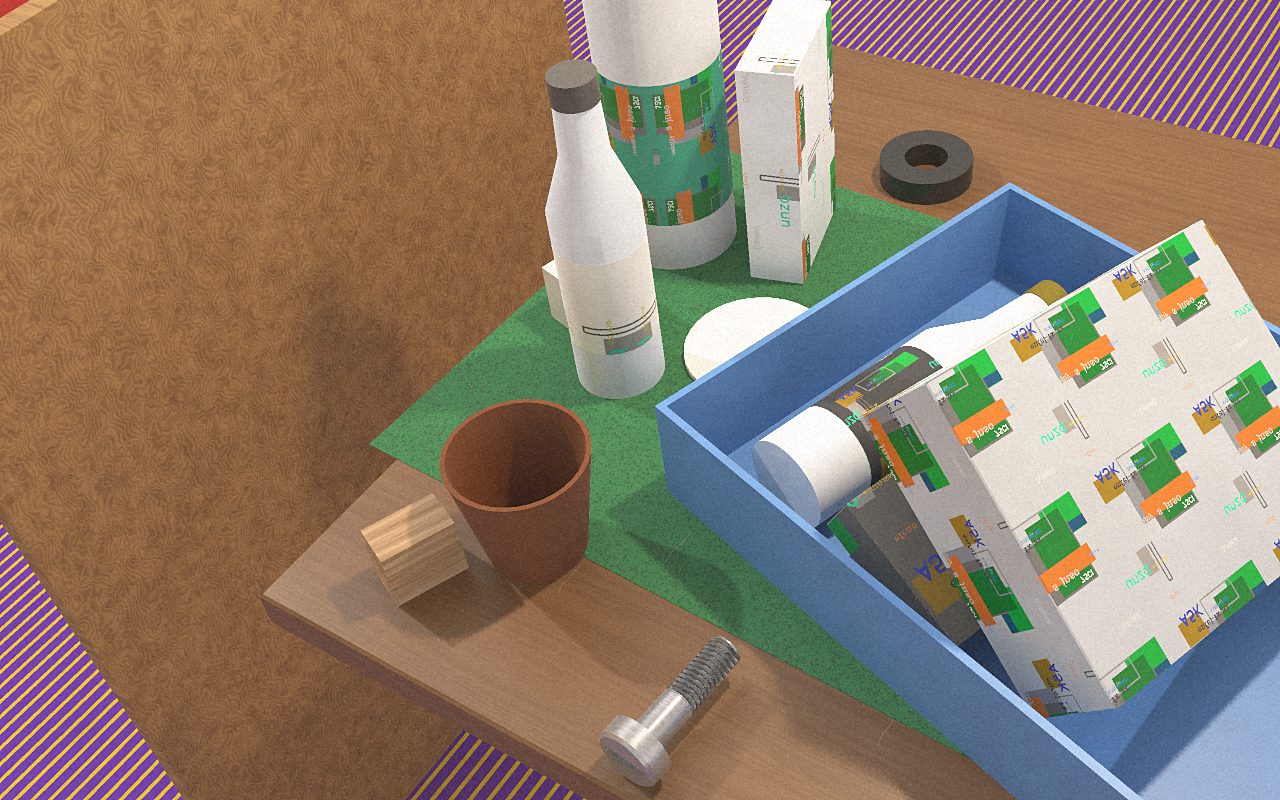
Q1. What's the spatial distance between the spot at (x=739, y=106) and the bottle located at (x=600, y=244)?
A. 7.6 centimeters
B. 14.5 centimeters
A1. B

Q2. What's the spatial distance between the spot at (x=506, y=413) and the bolt located at (x=666, y=715)?
A. 34.4 centimeters
B. 21.0 centimeters
A2. B

Q3. What's the spatial distance between the cup located at (x=520, y=473) and the block located at (x=415, y=549)?
A. 3.7 centimeters
B. 5.6 centimeters
C. 2.5 centimeters
D. 8.3 centimeters
A3. D

Q4. What's the spatial distance between the spot at (x=840, y=25) and the spot at (x=1126, y=610)?
A. 444.7 centimeters
B. 112.1 centimeters
C. 885.6 centimeters
D. 223.3 centimeters
A4. D

